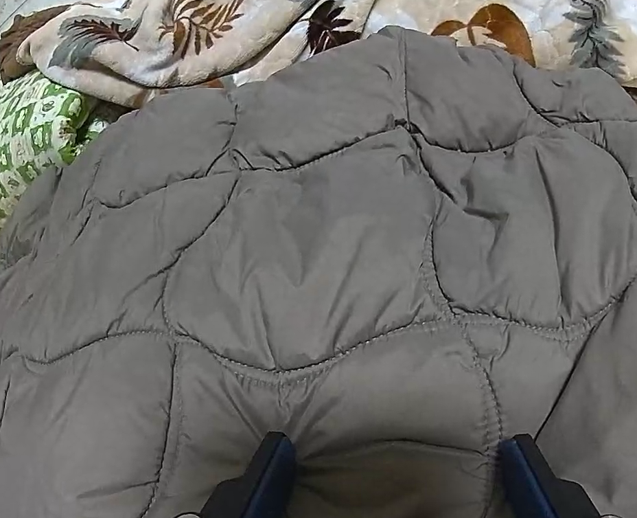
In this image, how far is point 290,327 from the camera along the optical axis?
0.13 meters

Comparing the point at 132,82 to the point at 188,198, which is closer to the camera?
the point at 188,198

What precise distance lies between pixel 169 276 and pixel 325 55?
14.3 cm

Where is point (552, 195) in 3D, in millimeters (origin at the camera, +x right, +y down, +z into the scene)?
(87, -27, 142)

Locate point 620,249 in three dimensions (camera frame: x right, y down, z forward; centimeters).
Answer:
(10.3, -0.7, 12.0)

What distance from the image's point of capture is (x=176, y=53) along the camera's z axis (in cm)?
43.3

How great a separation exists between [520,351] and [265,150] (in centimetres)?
14.3

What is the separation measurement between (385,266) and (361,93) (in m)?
0.10

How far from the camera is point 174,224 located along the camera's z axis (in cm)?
17.1

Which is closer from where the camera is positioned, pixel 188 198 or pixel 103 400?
pixel 103 400

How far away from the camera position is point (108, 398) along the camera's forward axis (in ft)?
0.40

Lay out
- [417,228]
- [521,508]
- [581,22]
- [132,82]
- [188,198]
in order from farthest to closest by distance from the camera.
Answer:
[132,82] → [581,22] → [188,198] → [417,228] → [521,508]

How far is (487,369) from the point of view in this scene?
0.357 feet

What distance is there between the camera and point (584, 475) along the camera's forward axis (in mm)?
82

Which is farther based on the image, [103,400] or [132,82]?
[132,82]

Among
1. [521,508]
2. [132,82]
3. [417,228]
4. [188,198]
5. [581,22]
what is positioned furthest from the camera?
[132,82]

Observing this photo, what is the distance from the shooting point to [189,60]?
43.3 cm

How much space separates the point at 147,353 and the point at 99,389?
2.2 cm

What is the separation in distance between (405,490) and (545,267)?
84 mm

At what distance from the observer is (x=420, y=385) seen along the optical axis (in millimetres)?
109

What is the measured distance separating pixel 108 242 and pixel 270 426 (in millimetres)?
116

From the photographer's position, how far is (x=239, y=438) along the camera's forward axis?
112mm

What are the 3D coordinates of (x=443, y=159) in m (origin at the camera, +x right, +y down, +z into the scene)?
(0.050, -0.043, 0.167)
